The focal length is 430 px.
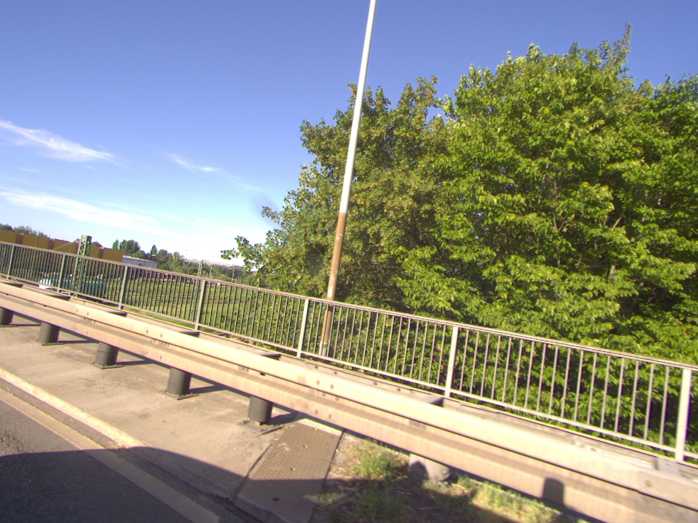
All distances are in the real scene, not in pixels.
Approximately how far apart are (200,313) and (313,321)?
95.3 inches

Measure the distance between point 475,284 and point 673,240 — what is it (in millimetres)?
3424

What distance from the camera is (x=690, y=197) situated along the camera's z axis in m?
8.20

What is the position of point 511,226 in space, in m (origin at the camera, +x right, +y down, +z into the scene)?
(2.44, -0.50, 6.35)

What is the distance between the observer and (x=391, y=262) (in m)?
9.28

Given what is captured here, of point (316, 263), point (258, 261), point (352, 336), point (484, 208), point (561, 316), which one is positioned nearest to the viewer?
point (561, 316)

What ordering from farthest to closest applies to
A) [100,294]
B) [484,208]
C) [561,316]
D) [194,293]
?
1. [100,294]
2. [194,293]
3. [484,208]
4. [561,316]

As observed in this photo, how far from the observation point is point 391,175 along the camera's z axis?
29.9ft

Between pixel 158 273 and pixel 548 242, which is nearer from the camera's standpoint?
pixel 548 242

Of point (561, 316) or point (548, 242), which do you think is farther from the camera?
point (548, 242)

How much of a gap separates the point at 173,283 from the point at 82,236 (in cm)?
1918

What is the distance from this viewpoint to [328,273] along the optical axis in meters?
8.67

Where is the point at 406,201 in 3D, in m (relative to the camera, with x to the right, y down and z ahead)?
(1.03, -1.03, 7.69)

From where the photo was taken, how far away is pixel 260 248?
13739 millimetres

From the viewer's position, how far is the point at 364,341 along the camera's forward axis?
23.6 ft

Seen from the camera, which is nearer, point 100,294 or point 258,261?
point 100,294

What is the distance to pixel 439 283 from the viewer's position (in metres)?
6.97

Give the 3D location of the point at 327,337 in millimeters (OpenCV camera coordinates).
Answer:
(-336, 1188, 6982)

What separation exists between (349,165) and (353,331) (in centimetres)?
276

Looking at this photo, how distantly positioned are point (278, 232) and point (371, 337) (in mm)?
6993

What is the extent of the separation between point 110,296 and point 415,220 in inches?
269

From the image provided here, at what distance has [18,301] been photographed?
5657 mm

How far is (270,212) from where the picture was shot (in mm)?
15110
